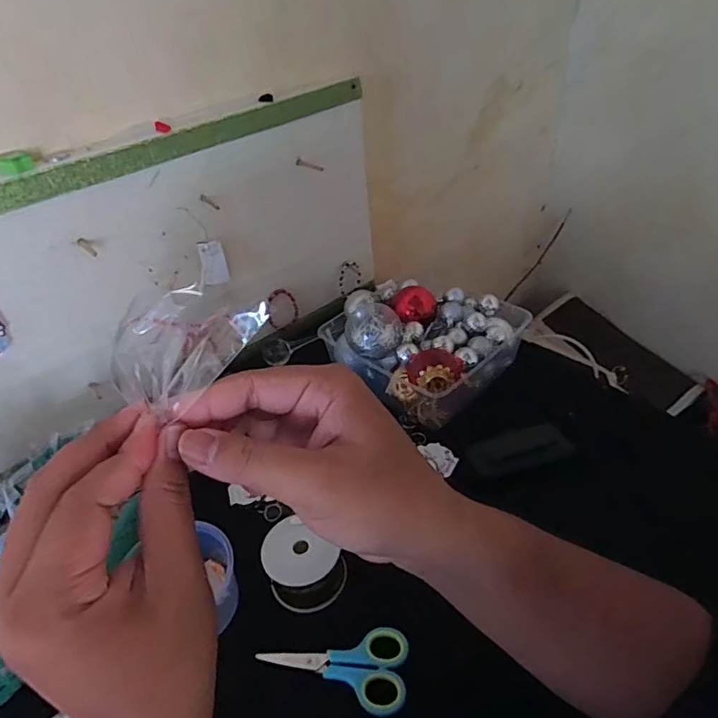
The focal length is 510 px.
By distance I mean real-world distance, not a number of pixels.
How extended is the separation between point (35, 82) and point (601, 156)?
3.151 ft

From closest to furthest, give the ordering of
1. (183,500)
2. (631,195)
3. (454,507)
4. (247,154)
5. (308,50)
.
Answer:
(183,500), (454,507), (247,154), (308,50), (631,195)

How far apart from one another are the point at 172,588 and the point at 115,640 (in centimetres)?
2.6

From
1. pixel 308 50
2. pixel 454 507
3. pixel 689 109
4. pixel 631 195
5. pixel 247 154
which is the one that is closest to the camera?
pixel 454 507

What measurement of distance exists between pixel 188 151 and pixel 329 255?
25.2cm

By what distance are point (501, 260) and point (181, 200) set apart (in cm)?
75.8

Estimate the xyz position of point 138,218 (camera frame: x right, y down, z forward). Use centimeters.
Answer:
(-23.9, -15.0, 55.3)

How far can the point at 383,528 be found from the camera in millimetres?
217

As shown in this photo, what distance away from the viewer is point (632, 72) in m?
0.89

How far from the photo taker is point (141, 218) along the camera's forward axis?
1.816ft

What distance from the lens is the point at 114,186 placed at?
0.53 metres

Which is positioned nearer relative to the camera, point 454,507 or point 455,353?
point 454,507

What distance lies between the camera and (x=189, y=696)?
195 millimetres

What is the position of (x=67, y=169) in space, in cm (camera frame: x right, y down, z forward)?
(-28.8, -18.5, 50.6)

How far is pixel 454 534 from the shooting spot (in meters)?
0.23

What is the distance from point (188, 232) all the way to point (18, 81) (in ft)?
0.66

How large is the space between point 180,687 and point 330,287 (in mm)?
636

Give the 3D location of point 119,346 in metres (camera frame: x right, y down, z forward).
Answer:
(-0.291, -0.013, 0.616)

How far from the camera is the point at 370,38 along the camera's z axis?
29.76 inches

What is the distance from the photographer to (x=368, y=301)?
0.64 metres

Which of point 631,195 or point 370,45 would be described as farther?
point 631,195

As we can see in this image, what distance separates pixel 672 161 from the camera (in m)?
0.90

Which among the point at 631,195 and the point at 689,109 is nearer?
the point at 689,109
